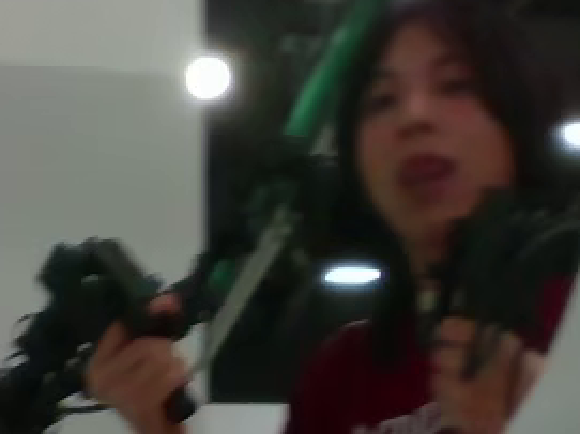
In this image, the depth of the spot at pixel <48, 225> is roughly 7 ft.
In this image, the depth of the spot at pixel <153, 129> is roughly 7 ft.
In this image, the depth of the spot at pixel <469, 165> is roughly 4 ft.
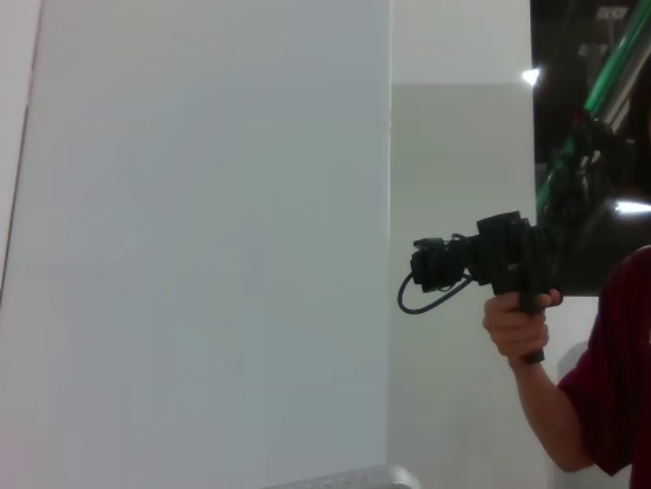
In this image, the depth of the black handheld controller seen at <496, 263> is roughly 3 ft.
In this image, the depth of the spot at pixel <177, 47> is roughly 3 ft.
In this image, the depth of the spot at pixel <576, 57> is roughly 18 ft.
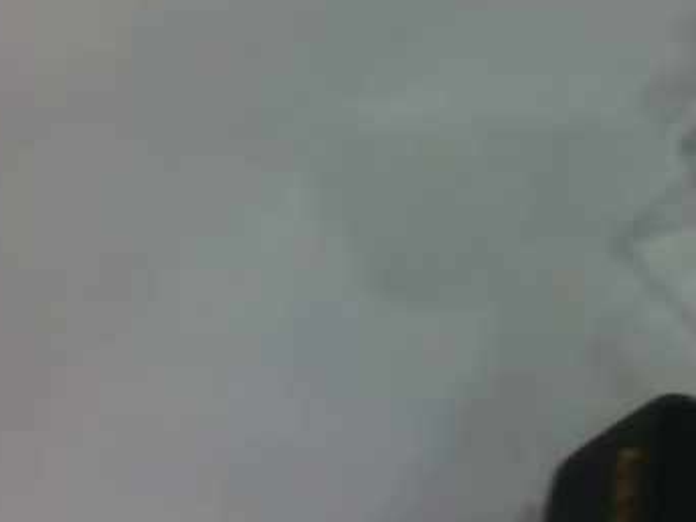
In this image, the depth of the spot at pixel <288, 399> is roughly 1 ft.
